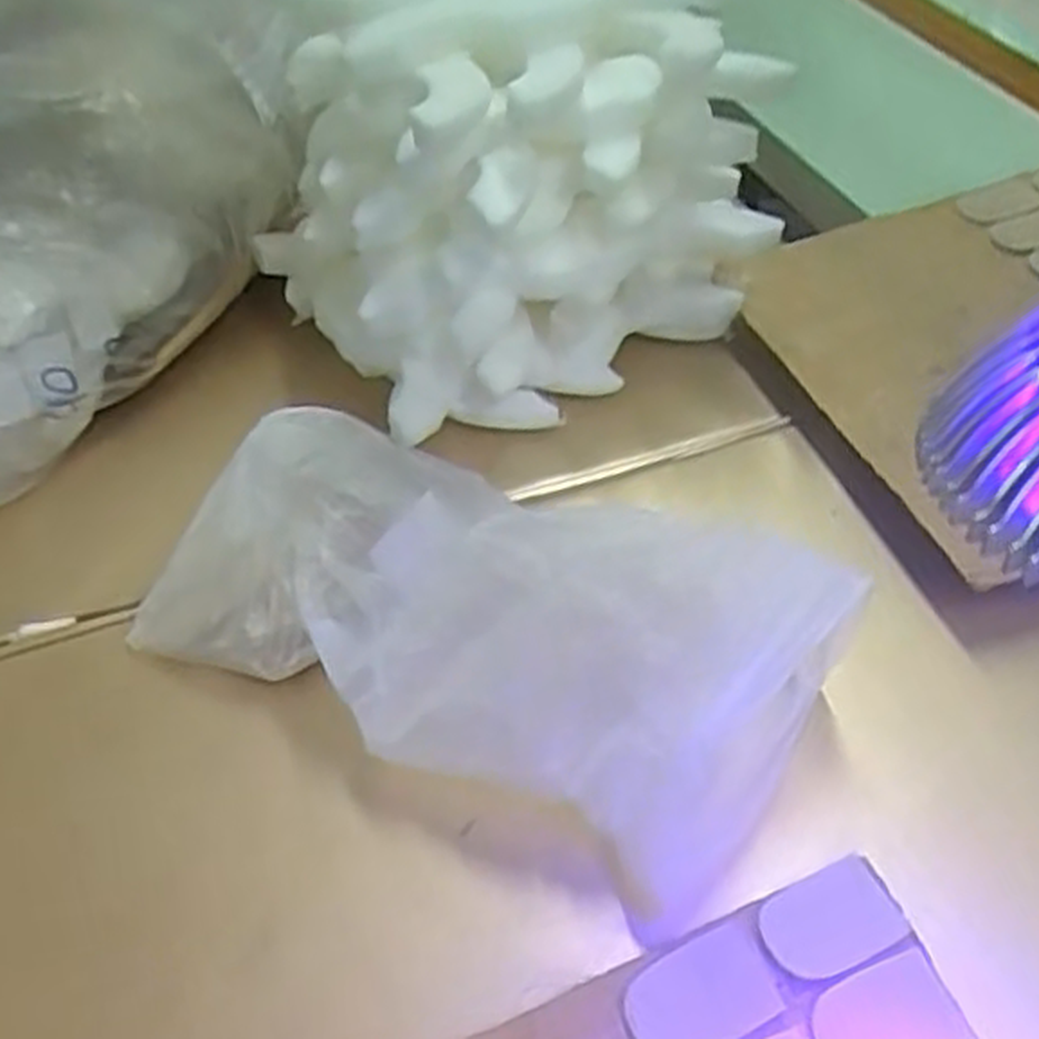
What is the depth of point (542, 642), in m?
0.380
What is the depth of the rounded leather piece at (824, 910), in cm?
35.9
